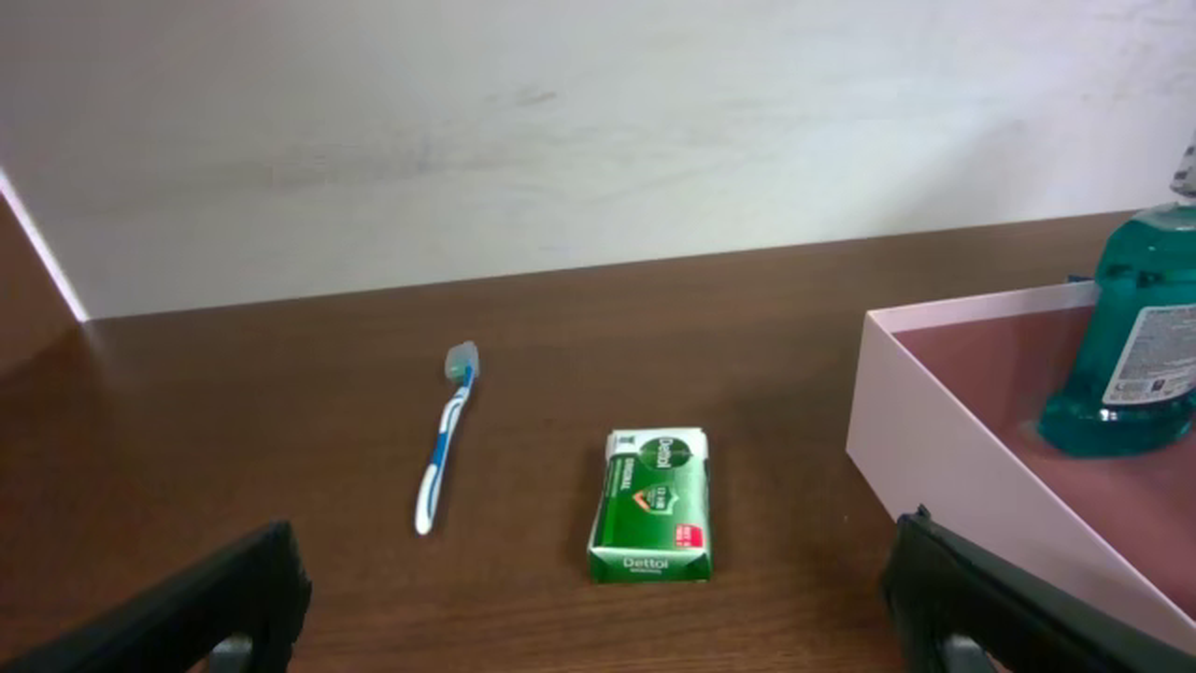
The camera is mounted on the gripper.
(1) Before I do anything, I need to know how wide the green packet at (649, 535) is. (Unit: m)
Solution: 0.052
